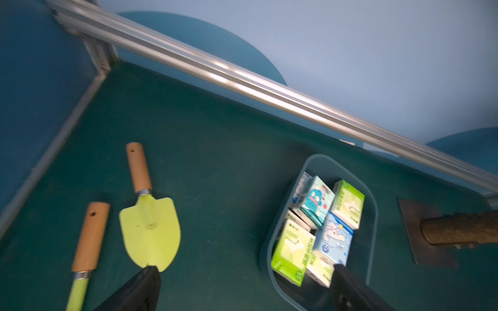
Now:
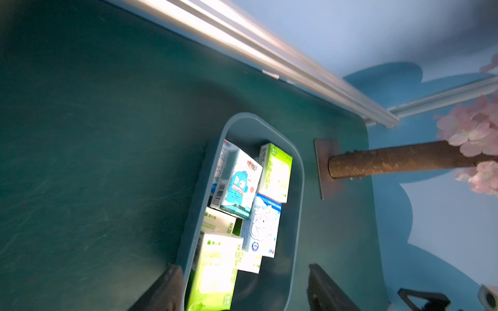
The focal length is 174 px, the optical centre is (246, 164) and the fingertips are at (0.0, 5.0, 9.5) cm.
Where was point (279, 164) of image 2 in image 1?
[350, 195]
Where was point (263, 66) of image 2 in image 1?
[338, 132]
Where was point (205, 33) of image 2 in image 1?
[289, 109]
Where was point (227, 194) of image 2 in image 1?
[305, 201]
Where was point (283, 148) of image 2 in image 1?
[354, 186]
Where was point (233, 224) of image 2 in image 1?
[308, 227]
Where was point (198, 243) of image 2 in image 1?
[282, 224]
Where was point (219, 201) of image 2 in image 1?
[299, 205]
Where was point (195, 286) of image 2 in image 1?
[278, 249]
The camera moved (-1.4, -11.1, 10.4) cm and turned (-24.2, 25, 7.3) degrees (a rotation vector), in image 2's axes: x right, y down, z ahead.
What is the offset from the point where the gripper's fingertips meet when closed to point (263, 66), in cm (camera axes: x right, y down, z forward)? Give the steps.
Same point in image 1: (338, 132)
Lens distortion: small, but non-square pixels can throw off triangulation
Depth by eye ≈ 27.6 cm
Right of the camera ≈ 2.8 cm
Down from the camera ≈ -14.6 cm
Offset = (right, down, depth) - fingertips = (2.8, -14.6, 27.6) - (0.0, 5.0, 9.5) = (2.8, -19.6, 18.1) cm
Between the fingers? no
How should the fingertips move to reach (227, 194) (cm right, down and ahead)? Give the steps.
Same point in image 1: (305, 201)
Lens distortion: small
Without the rotation = (305, 201) rotated by (24.2, -25, -7.3) degrees = (225, 123)
Disparity in y = 123 - 194 = -71 px
Pixels from centre = 123 - 164 = -41 px
Depth = (focal length * move down - pixels from centre * move ahead) / disparity = (174 * (-11.1) - (-41) * 10.4) / (-71) = (-1931.4 - (-426.4)) / (-71) = -1505 / (-71) = 21.2 cm
Right of the camera ≈ -2.4 cm
Down from the camera ≈ 3.4 cm
Offset = (right, down, depth) - fingertips = (-2.4, 3.4, 21.2) - (0.0, 5.0, 9.5) = (-2.4, -1.6, 11.7) cm
Between the fingers? no
